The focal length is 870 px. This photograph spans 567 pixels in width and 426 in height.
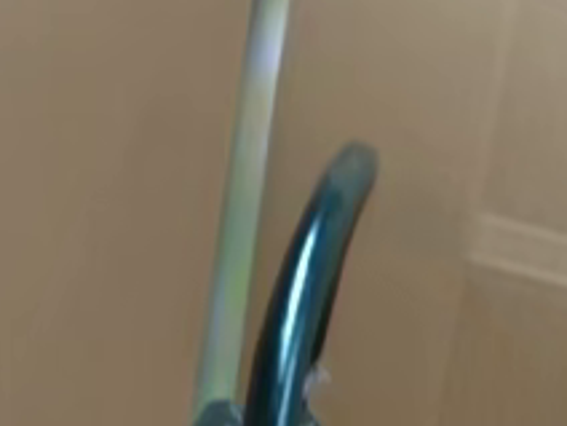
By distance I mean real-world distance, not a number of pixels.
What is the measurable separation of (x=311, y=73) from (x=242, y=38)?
91mm

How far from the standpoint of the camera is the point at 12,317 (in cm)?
59.6

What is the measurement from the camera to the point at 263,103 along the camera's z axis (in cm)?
79.6

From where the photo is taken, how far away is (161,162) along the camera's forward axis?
0.683 metres

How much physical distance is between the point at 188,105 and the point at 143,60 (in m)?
0.076

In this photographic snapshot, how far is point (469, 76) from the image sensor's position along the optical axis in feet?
2.411

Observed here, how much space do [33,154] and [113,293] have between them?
6.48 inches

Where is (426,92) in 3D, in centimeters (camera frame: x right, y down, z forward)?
(12.4, -10.5, 75.2)

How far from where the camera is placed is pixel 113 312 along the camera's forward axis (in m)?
0.696

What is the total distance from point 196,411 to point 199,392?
0.021 m

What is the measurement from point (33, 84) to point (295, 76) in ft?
1.020

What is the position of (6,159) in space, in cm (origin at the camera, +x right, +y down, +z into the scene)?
(-17.4, -3.4, 54.2)

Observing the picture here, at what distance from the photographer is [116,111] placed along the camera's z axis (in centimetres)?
61.7

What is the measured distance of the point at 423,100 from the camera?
2.479 feet

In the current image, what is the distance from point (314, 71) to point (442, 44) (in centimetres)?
12.1

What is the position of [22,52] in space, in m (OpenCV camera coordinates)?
(-0.160, -0.099, 0.524)

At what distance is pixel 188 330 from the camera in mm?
807

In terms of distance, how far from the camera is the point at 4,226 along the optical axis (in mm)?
559
